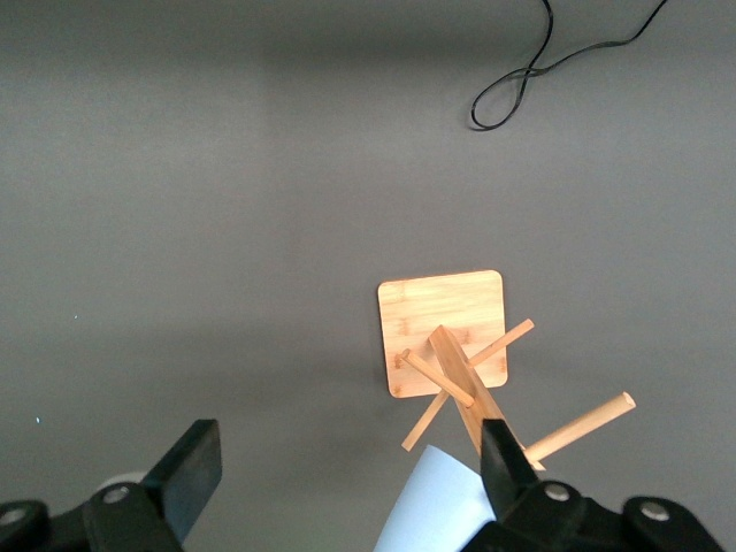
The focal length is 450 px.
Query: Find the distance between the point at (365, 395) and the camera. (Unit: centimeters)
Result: 60.8 cm
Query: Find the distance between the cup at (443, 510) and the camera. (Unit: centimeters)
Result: 29.2 cm
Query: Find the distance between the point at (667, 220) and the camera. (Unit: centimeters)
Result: 57.3 cm
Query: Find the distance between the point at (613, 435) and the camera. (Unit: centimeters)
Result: 62.6 cm
